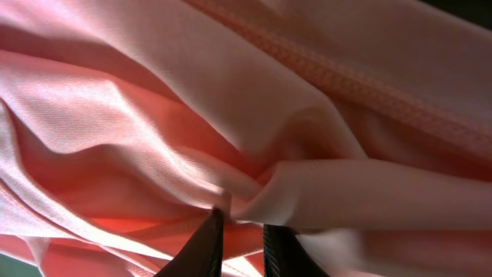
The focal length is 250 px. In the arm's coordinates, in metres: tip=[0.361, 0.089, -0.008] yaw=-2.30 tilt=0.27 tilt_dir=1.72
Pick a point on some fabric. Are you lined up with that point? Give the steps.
Fabric: pixel (290, 112)
Spot straight below the gripper: (243, 229)
Gap right in the picture: about 0.012 m
Gap up in the picture: about 0.050 m
Picture right, in the arm's axes = (cos(yaw), sin(yaw)) = (cos(-2.30), sin(-2.30)) = (-0.666, -0.746)
Picture up, in the arm's axes = (-sin(yaw), cos(yaw)) = (0.746, -0.666)
Move = gap right * picture right + gap up * picture up = 0.012 * (-0.666, -0.746) + 0.050 * (0.746, -0.666) = (0.029, -0.042) m
Target = tip + move = (0.361, 0.089) + (0.029, -0.042) = (0.390, 0.047) m
Distance to move = sqrt(0.029^2 + (-0.042)^2) = 0.051 m
Lined up (within 0.02 m)? 0.051 >= 0.02, so no
